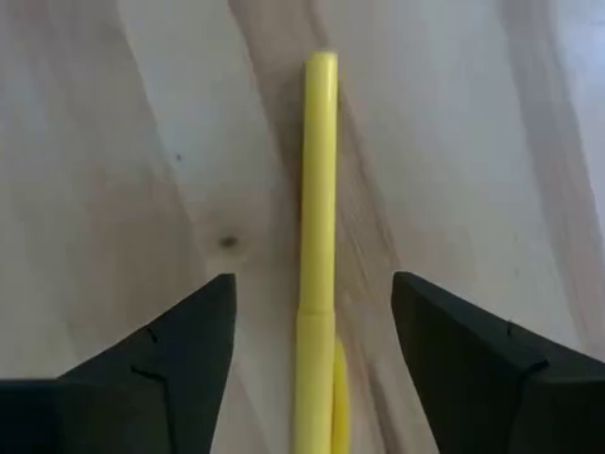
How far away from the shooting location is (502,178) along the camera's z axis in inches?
5.52

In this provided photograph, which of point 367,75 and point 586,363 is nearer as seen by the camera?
point 586,363

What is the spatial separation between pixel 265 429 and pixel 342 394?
0.031 m

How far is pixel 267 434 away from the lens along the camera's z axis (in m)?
0.141

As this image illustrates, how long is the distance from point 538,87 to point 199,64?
11.1 cm

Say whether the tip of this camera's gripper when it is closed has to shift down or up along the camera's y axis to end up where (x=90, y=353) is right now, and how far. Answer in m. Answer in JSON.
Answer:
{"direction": "down", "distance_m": 0.022}

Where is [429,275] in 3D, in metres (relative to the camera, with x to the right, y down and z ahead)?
(0.042, 0.016, 0.139)

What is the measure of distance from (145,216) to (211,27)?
0.061 metres

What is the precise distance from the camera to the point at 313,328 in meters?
0.129

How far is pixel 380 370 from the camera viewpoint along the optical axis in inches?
5.53

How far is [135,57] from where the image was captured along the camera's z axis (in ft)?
0.391

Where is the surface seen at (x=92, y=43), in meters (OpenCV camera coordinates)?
(-0.062, -0.054, 0.117)

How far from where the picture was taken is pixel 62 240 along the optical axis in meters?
0.122

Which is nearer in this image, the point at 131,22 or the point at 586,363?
the point at 586,363

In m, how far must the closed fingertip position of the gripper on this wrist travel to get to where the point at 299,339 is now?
0.028

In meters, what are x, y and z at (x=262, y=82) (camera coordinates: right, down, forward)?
(-0.012, -0.045, 0.127)

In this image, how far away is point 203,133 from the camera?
126mm

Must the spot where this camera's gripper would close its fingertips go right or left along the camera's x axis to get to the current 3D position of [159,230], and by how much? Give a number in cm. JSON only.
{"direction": "left", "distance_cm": 5.1}

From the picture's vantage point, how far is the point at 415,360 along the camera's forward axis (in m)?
0.095

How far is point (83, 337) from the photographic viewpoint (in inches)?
5.00

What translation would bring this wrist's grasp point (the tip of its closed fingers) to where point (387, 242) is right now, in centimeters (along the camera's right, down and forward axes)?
(2.2, -1.4, 2.7)

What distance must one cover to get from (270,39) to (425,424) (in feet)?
0.453

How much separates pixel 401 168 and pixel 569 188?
6.1 centimetres

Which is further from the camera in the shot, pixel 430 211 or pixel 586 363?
pixel 430 211

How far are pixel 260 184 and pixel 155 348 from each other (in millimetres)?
76
